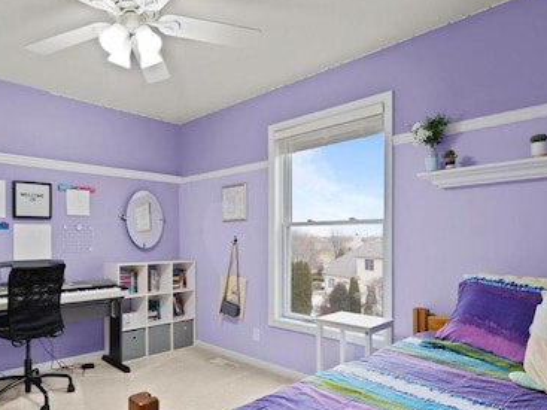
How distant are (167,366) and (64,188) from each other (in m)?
1.99

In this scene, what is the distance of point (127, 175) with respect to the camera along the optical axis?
4040mm

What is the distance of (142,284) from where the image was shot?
12.6ft

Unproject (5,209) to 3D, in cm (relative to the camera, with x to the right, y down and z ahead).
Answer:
(-235, 3, 304)

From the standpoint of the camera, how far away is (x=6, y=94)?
3.18 m

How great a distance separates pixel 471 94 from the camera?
9.23 feet

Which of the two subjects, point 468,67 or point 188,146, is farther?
point 188,146

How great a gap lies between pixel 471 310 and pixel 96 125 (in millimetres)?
3558

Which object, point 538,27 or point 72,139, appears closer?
point 538,27

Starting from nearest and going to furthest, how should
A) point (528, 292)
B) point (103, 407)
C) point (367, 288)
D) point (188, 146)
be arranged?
point (528, 292) → point (103, 407) → point (367, 288) → point (188, 146)

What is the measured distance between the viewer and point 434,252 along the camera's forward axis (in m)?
2.87

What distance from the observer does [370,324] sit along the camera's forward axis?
2.78 m

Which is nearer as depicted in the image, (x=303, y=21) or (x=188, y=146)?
(x=303, y=21)

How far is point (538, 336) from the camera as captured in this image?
1.72 metres

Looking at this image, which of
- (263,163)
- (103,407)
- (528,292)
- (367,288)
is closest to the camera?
(528,292)

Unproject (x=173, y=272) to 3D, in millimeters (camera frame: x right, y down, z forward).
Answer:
(-1145, 759, 4211)

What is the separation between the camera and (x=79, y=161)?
3.65 meters

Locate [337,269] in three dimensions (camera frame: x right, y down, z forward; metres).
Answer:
(0.50, 0.56, 3.45)

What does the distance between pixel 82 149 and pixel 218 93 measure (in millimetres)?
1472

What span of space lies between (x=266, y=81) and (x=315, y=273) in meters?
1.79

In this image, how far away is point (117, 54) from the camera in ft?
7.49

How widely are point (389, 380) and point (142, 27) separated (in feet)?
7.04

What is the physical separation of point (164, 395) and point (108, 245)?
169cm
